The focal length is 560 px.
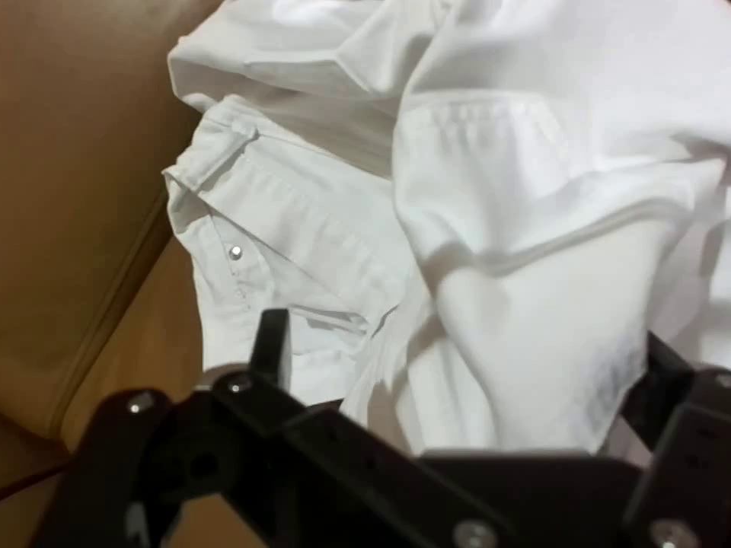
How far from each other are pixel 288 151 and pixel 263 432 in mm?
265

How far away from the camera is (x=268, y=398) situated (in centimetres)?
10.9

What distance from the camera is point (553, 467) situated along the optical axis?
0.312ft

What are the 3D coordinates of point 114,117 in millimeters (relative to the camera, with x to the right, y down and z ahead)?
(-195, -122, 426)

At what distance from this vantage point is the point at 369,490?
0.08 meters

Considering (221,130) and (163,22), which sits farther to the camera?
(163,22)

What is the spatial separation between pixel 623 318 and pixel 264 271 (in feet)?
0.82

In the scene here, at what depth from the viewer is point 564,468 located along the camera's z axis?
9.5cm

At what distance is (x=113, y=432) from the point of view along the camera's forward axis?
0.10 meters

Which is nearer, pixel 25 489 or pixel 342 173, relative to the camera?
pixel 342 173

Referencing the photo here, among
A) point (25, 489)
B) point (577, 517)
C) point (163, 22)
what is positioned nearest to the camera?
point (577, 517)

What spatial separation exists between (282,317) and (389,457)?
0.07m

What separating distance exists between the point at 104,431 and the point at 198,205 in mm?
275

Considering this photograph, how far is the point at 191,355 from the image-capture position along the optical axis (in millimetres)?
430

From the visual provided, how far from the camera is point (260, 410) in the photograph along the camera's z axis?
105mm

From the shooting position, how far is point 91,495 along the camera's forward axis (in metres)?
0.08

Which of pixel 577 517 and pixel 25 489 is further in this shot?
pixel 25 489

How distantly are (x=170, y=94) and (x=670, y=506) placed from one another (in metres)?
0.42

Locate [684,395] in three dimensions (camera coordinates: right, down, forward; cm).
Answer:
(6.9, 2.6, 12.5)

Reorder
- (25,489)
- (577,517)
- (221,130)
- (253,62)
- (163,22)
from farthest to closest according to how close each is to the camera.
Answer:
(25,489), (163,22), (221,130), (253,62), (577,517)

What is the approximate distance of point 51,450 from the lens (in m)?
0.49

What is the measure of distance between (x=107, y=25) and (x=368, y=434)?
436mm

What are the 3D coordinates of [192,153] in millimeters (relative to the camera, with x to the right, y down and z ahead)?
(-110, -76, 349)
